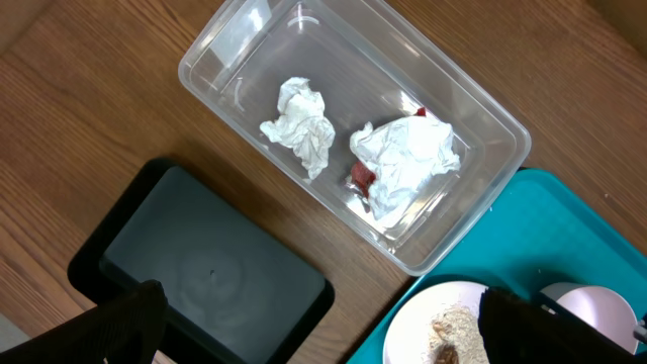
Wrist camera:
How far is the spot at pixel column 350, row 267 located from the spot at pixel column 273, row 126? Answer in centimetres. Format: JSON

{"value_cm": 20.1}

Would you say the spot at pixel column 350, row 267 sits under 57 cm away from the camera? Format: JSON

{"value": true}

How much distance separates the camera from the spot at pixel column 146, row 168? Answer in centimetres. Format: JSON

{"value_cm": 39.7}

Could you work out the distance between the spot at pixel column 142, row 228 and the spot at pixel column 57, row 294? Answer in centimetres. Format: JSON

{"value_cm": 13.6}

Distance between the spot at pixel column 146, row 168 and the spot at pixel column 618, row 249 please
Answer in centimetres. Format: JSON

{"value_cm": 61.3}

